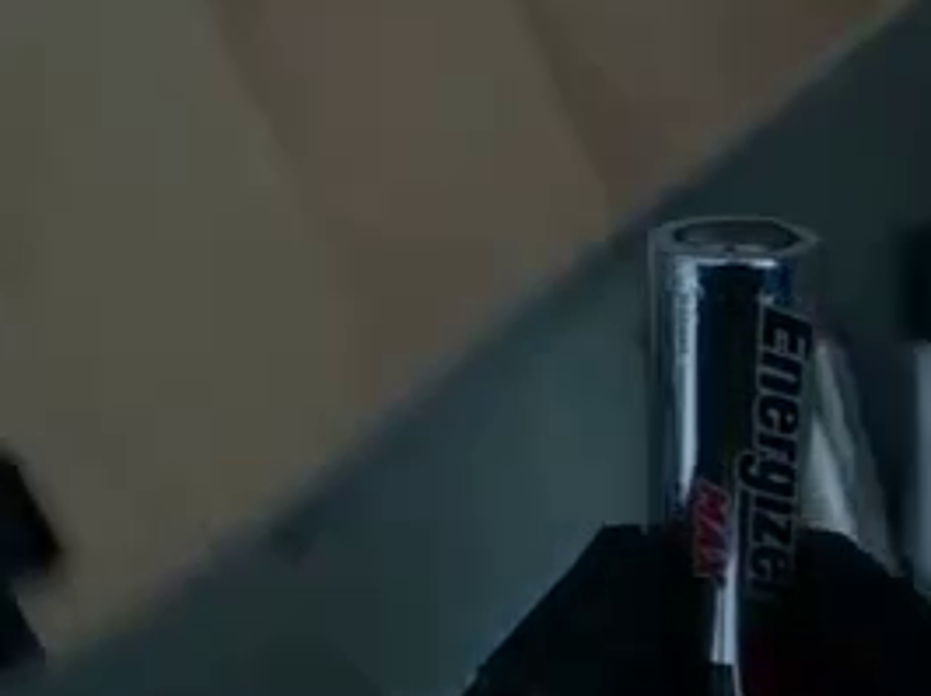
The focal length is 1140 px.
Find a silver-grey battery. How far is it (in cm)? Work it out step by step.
Pixel: (733, 334)
Edge pixels: (656, 496), (799, 496)
Size in pixels = 799 − 656 = 143 px
Actual size ≈ 1.1 cm
Distance = focal length × actual size / size in pixels = 1140 × 1.1 / 143 = 8.8 cm
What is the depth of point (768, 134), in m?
0.16
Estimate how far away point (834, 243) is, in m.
0.16
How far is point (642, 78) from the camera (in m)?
0.16
